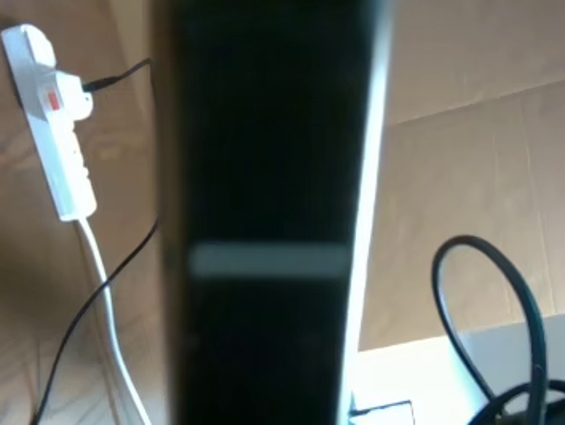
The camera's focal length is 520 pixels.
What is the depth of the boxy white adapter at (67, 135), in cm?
54.6
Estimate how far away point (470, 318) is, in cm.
94.6
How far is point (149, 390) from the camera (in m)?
0.709
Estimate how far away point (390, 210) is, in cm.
94.1
